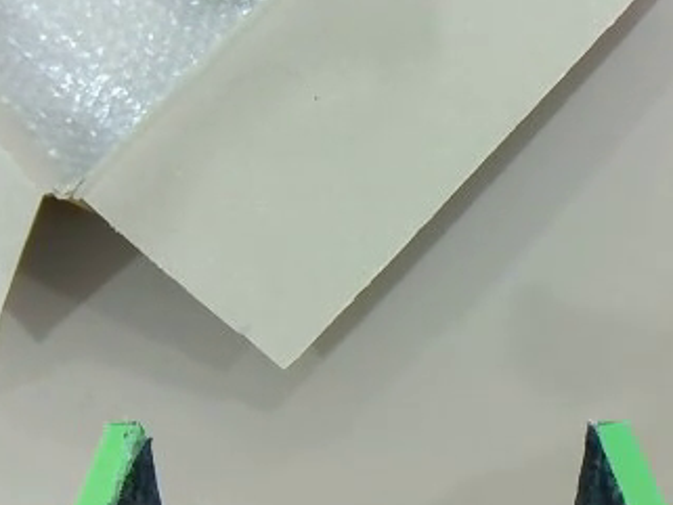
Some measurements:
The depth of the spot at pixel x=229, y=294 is 0.348 m.
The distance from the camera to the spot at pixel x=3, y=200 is 0.316 m.
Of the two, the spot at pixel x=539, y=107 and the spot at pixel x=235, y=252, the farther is the spot at pixel x=539, y=107.
